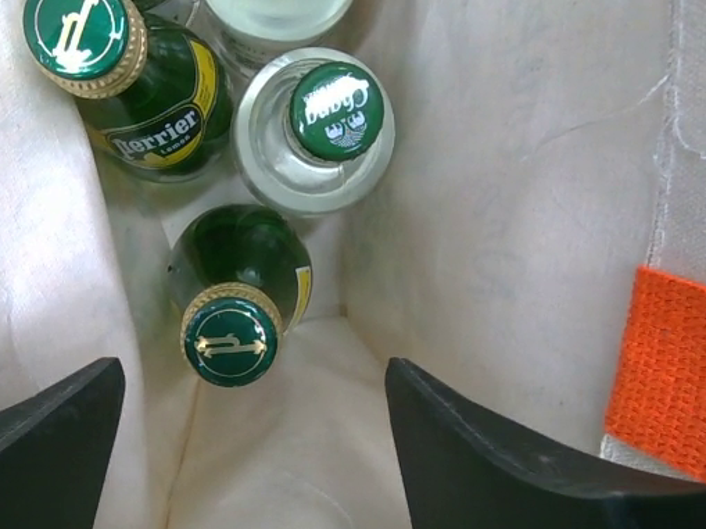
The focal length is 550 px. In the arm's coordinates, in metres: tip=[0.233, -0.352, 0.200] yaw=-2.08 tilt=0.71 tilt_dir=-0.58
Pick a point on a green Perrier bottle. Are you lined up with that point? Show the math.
Green Perrier bottle: at (239, 270)
Going straight down, the gripper lands at: (252, 372)
Gap right in the image ≈ -0.003 m
Gap up in the image ≈ 0.024 m
Image right, in the arm's axes = (cos(yaw), sin(yaw)) = (cos(-2.08), sin(-2.08)) = (-0.487, -0.873)
Image up, in the arm's axes = (-sin(yaw), cos(yaw)) = (0.873, -0.487)
Move = gap right × image right + gap up × image up = -0.003 × (-0.487, -0.873) + 0.024 × (0.873, -0.487) = (0.022, -0.009) m
New position = tip + move = (0.233, -0.352) + (0.022, -0.009) = (0.255, -0.361) m
Length of the move = √(0.022² + (-0.009)²) = 0.024 m
Lined up (within 0.02 m)? 0.024 ≥ 0.02, so no
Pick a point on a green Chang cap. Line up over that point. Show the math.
Green Chang cap: at (337, 113)
Going straight down, the gripper lands at: (252, 372)
Gap right in the image ≈ 0.025 m
Gap up in the image ≈ 0.070 m
Image right, in the arm's axes = (cos(yaw), sin(yaw)) = (cos(-2.08), sin(-2.08)) = (-0.487, -0.873)
Image up, in the arm's axes = (-sin(yaw), cos(yaw)) = (0.873, -0.487)
Move = gap right × image right + gap up × image up = 0.025 × (-0.487, -0.873) + 0.070 × (0.873, -0.487) = (0.049, -0.056) m
New position = tip + move = (0.233, -0.352) + (0.049, -0.056) = (0.282, -0.408) m
Length of the move = √(0.049² + (-0.056)²) = 0.074 m
Lined up to begin with (within 0.02 m)? 0.074 ≥ 0.02, so no
